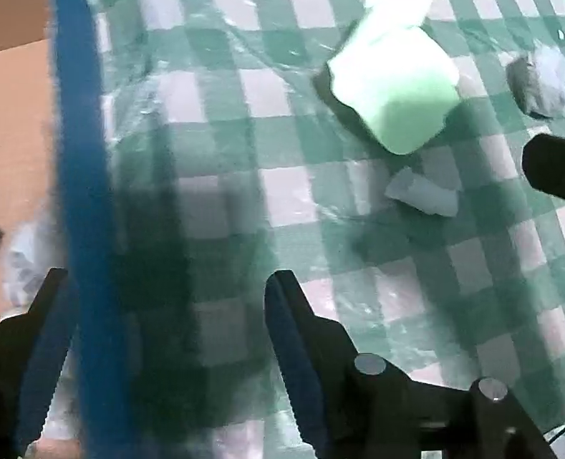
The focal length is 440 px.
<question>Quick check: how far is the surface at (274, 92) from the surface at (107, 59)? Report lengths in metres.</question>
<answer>0.112 metres</answer>
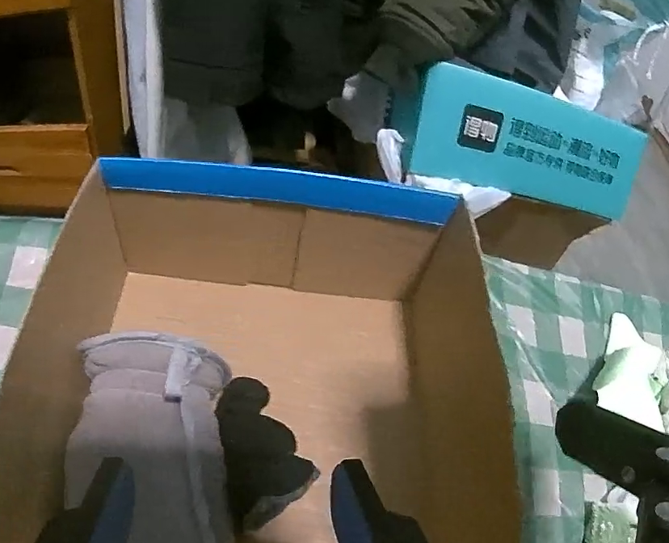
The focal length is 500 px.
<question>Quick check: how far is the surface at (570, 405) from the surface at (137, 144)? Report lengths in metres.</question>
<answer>0.734 metres</answer>
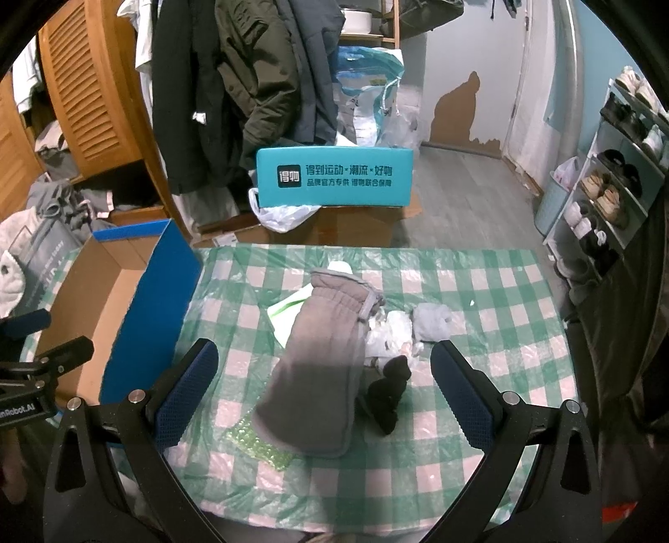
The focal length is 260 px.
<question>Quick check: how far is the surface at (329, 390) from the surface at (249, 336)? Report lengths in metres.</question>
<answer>0.137 metres</answer>
